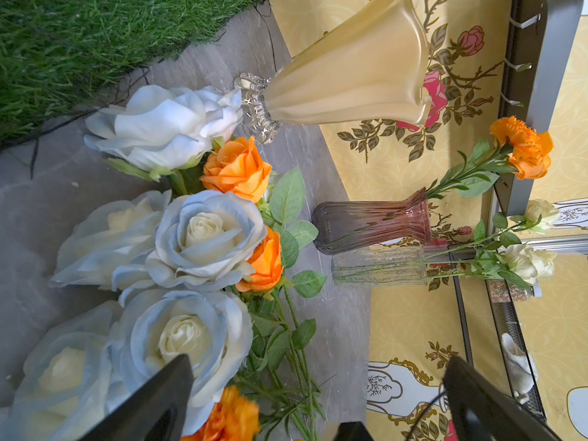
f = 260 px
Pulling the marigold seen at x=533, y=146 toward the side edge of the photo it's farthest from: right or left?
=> Left
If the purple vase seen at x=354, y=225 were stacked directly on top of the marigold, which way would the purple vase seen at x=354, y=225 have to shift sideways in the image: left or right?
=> Right
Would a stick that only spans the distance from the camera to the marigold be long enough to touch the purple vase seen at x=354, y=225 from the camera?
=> No
